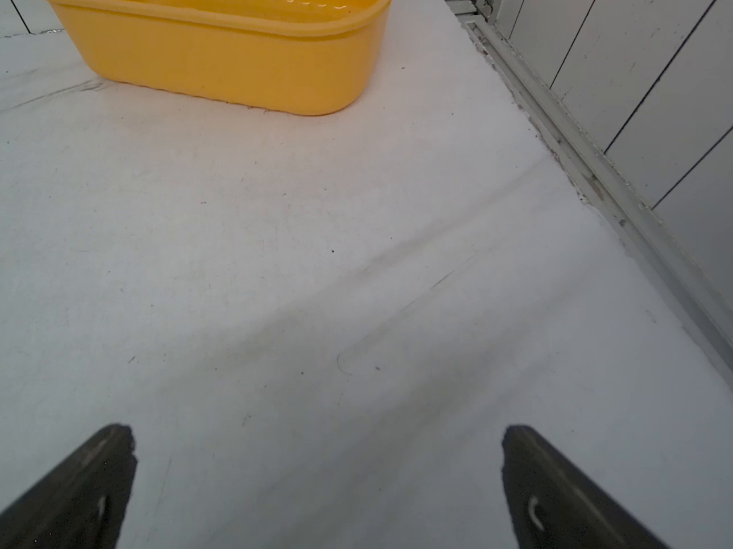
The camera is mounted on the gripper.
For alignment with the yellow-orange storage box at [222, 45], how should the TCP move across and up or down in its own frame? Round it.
6 cm to the left, 8 cm up
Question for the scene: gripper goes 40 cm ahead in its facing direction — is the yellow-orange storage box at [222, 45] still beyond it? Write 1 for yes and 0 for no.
0
